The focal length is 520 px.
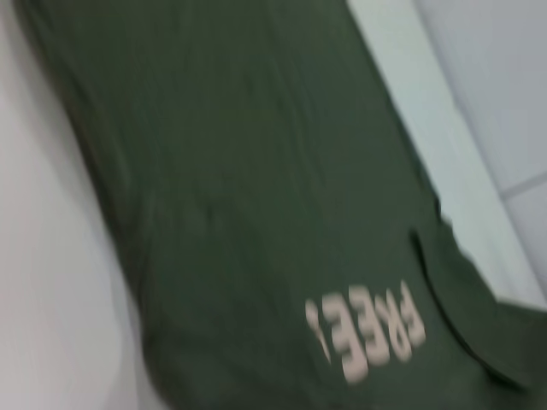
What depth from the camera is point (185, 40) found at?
1.260ft

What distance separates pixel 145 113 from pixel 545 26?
82.6 centimetres

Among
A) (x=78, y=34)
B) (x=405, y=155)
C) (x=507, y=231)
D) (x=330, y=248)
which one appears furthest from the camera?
(x=507, y=231)

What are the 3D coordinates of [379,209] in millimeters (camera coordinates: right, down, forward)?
(109, 2, 509)

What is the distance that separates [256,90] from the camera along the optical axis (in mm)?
431

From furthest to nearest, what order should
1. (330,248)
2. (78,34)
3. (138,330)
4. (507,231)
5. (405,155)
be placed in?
(507,231)
(405,155)
(330,248)
(78,34)
(138,330)

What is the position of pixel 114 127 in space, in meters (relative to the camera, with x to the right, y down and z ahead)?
(-0.085, -0.045, 0.291)

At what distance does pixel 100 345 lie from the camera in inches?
9.11

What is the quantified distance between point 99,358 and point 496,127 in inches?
34.30

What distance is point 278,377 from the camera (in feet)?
0.995

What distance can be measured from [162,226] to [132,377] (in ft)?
0.272

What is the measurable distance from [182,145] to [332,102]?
25.2 centimetres

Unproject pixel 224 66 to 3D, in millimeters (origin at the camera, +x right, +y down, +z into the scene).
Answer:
(-34, -112, 410)

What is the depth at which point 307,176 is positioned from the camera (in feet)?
1.420

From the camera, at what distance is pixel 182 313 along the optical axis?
269 mm

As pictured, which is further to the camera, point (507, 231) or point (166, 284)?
point (507, 231)

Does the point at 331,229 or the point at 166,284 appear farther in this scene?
the point at 331,229

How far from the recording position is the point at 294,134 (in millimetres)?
448

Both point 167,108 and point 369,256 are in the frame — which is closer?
point 167,108

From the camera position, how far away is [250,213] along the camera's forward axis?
35.0 centimetres

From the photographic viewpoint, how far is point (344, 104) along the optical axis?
56.1 cm

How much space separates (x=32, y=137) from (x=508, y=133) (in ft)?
2.800

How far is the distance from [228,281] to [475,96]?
80.0 cm
